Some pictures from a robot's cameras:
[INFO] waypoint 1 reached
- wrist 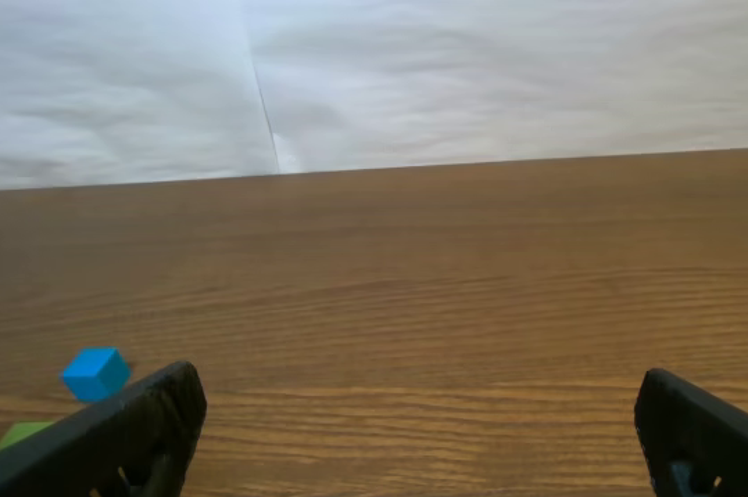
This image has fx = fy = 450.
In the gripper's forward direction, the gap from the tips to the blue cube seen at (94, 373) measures 5.1 in.
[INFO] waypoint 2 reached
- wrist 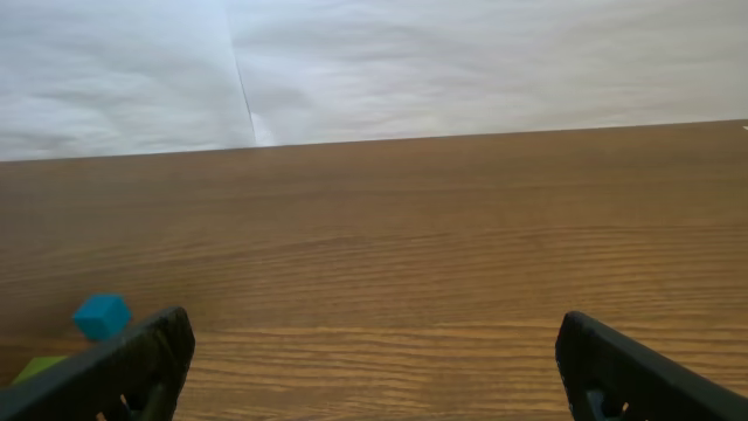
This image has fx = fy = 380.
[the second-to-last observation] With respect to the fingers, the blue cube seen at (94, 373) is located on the left.
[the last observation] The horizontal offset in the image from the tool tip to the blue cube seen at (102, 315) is 9.1 in left.
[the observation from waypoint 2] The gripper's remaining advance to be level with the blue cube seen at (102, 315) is 5.1 in.
